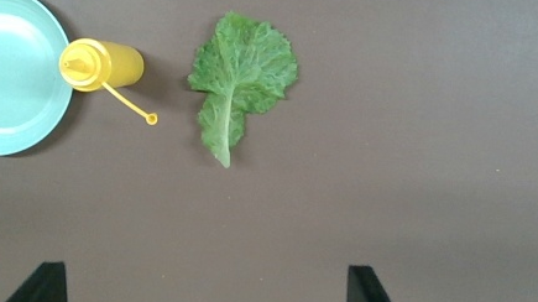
Which side of the yellow squeeze bottle seen at (100,66) is the midpoint between the yellow squeeze bottle seen at (100,66) and the lettuce leaf, right or left?
(1) right (2) left
=> (1) right
A curtain drawn sideways across the camera's view hides the lettuce leaf sooner than the yellow squeeze bottle seen at (100,66). Was it drawn from the right or left?
(1) right (2) left
=> (1) right
